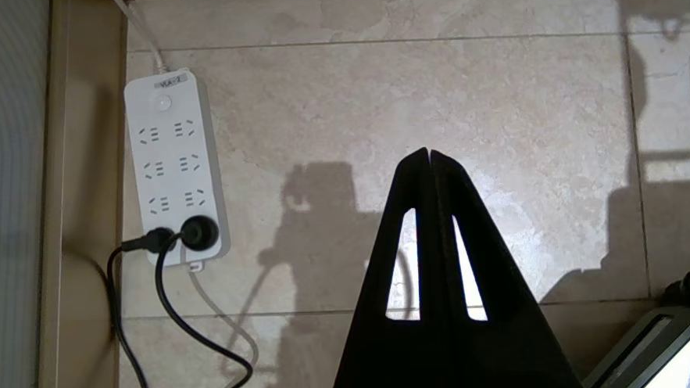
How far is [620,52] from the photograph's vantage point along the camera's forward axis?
0.611m

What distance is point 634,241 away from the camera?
589 millimetres

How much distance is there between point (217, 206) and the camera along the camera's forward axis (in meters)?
0.608

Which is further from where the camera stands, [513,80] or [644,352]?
[513,80]

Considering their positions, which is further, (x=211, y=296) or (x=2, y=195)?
(x=211, y=296)

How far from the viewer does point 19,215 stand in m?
0.497

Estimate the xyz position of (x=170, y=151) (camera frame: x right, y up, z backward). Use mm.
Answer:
(-202, 50, -610)

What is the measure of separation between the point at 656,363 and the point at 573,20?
0.441 meters

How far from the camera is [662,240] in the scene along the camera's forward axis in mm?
586

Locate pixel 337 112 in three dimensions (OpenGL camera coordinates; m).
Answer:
(-0.009, 0.101, -0.633)

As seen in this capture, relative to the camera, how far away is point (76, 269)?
55.5 cm

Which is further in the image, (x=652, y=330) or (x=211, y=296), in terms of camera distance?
(x=211, y=296)

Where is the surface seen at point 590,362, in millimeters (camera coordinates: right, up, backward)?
(289, -199, -579)

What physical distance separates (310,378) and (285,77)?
1.199 ft

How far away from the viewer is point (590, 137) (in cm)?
60.5

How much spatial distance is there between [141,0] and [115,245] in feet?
1.019

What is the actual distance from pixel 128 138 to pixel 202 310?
0.226 metres

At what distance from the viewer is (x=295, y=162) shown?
632 mm

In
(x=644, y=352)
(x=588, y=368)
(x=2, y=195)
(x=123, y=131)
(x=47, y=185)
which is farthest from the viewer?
(x=123, y=131)

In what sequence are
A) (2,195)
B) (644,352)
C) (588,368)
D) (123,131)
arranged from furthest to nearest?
1. (123,131)
2. (588,368)
3. (2,195)
4. (644,352)

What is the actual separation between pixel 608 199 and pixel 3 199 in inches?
25.09

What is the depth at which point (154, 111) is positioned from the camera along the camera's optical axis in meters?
0.616

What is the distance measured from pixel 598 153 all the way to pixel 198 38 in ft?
1.706
